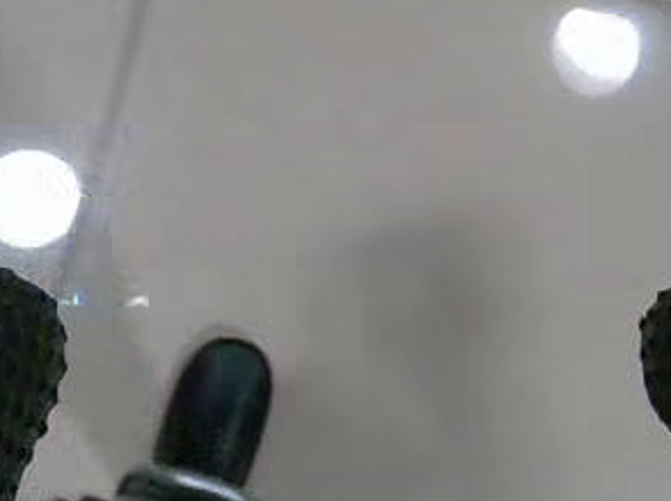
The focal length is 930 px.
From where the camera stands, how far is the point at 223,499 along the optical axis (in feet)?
1.212

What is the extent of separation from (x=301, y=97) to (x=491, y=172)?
14.2 centimetres

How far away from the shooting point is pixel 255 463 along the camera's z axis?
0.635 m

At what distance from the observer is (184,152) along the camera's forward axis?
24.53 inches

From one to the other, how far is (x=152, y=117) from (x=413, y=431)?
0.921 ft

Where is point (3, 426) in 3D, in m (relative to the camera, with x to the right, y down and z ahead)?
(-0.031, 0.017, 0.086)

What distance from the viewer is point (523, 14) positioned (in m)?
0.649

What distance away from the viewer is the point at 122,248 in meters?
0.621

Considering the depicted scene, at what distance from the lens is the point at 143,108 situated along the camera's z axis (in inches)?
24.34

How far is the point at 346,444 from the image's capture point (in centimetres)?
64.7

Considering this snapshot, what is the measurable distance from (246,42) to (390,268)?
18.4cm

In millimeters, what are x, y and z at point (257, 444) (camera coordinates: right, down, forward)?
(-53, 132, 629)

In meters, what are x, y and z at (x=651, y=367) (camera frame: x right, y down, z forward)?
(0.035, 0.013, 0.104)

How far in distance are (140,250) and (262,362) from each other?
0.366 feet

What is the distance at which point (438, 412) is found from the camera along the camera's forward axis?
2.148 ft

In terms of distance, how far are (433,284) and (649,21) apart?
0.792ft

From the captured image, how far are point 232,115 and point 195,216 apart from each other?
0.073 m

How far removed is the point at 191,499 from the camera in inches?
13.60
